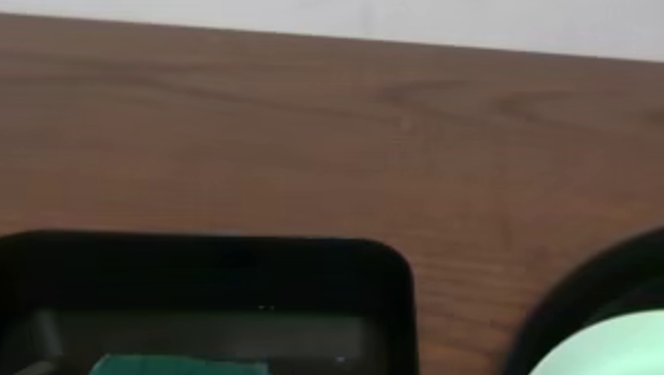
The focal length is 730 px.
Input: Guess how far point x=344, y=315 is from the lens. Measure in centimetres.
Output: 34 centimetres.
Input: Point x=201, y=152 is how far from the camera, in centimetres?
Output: 47 centimetres.
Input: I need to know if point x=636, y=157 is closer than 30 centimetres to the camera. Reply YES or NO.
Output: NO.
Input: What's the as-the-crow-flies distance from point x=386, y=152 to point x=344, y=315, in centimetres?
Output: 15 centimetres.
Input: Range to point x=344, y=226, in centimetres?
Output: 40 centimetres.
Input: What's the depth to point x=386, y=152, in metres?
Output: 0.47 metres.
